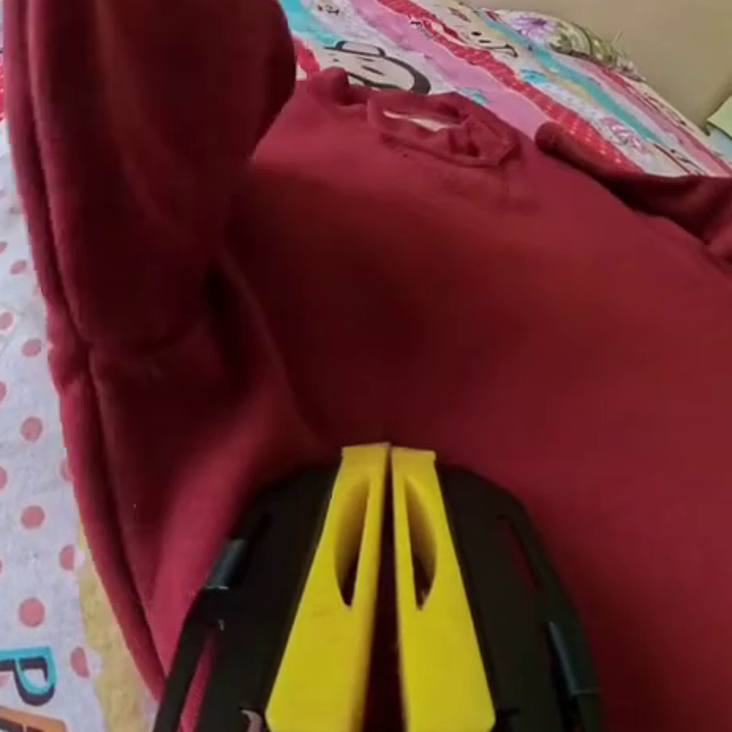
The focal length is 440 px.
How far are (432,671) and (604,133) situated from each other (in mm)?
733

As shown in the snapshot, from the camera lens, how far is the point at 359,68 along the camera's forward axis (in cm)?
44.0

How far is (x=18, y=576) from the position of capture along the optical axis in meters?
0.103

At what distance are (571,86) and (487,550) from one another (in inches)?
39.00

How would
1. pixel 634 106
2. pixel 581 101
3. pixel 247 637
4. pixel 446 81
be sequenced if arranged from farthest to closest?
pixel 634 106
pixel 581 101
pixel 446 81
pixel 247 637

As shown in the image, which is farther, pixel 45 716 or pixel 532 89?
pixel 532 89

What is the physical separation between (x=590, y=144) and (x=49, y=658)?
2.207ft

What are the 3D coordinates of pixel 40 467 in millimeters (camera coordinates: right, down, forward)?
(-113, 29, 128)

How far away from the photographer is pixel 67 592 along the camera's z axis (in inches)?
4.10

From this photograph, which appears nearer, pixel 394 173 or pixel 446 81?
pixel 394 173

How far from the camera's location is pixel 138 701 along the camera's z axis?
88mm

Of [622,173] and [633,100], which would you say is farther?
[633,100]

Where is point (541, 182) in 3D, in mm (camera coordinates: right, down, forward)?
(145, -162, 354)

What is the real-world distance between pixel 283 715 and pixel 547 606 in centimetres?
5.3

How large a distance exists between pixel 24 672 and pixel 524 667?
0.437 feet

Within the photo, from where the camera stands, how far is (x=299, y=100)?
31.7 cm

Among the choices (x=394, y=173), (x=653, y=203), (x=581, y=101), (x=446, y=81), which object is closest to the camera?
(x=394, y=173)

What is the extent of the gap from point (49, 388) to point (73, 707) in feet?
0.371

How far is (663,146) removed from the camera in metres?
0.738

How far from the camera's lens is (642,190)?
15.10 inches

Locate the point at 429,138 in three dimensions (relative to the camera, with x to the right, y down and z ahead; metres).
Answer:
(0.049, -0.190, 0.350)

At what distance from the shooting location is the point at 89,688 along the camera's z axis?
8.7cm

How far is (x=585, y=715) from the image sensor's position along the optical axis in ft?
0.168
